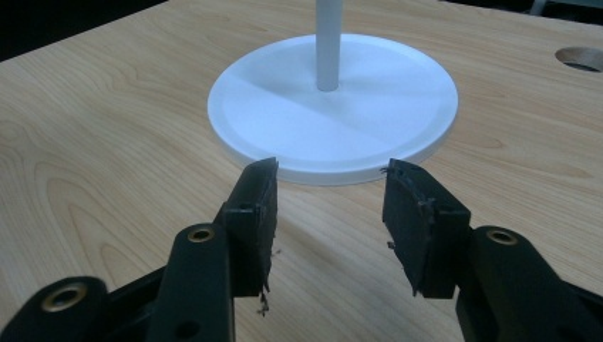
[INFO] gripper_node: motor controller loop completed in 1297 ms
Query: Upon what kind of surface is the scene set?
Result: The scene is set on a tabletop with a light wood-grain finish.
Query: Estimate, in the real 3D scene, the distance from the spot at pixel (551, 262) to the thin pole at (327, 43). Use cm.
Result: Roughly 19.7 cm.
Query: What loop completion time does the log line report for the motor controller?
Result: The log line reports a loop completion time of 1297 ms.
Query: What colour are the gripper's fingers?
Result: The gripper's fingers are black.
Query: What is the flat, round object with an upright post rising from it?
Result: It appears to be the base of a stand, with its pole extending upward out of view.
